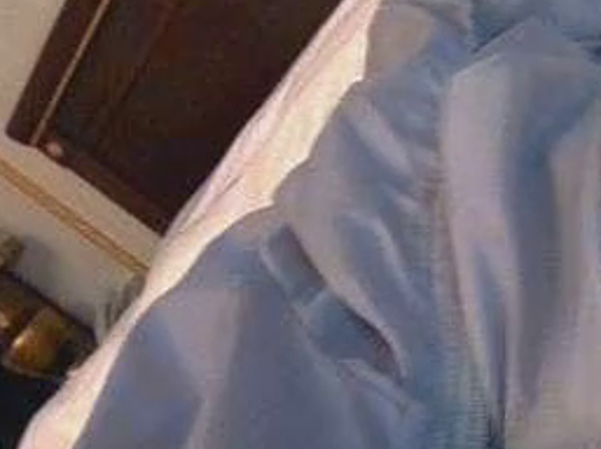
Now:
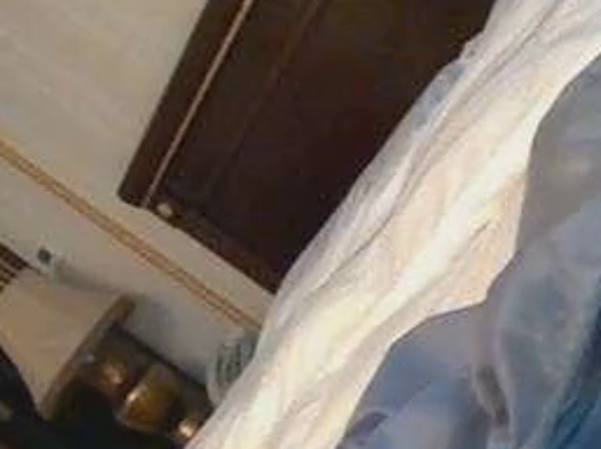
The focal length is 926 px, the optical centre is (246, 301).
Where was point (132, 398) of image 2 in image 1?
[19, 342]
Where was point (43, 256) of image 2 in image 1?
out of view
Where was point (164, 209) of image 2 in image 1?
[54, 149]
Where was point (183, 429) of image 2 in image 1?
[69, 372]
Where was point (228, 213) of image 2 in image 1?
[118, 155]
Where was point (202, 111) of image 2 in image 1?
[92, 46]
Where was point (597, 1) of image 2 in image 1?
out of view
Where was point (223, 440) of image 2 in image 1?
[95, 376]
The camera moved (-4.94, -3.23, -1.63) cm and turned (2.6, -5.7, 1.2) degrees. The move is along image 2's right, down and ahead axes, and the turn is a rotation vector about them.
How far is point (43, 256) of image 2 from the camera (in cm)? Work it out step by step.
Same point in image 1: out of view, so can't triangulate
Depth ≈ 297.4 cm
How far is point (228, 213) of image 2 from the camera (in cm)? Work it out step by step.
Same point in image 1: (118, 155)
Lens distortion: small
Without the rotation = (118, 155) rotated by (-2.6, 5.7, -1.2) degrees = (209, 201)
Parallax in x = 209 - 228 = -19 px
Pixels from centre = 209 - 246 = -37 px
Depth = (focal length * move right - pixels from centre * move ahead) / parallax = (926 * (-4.94) - (-37) * (-1.63)) / (-19) = (-4574.44 - 60.31) / (-19) = -4634.75 / (-19) = 243.9 cm
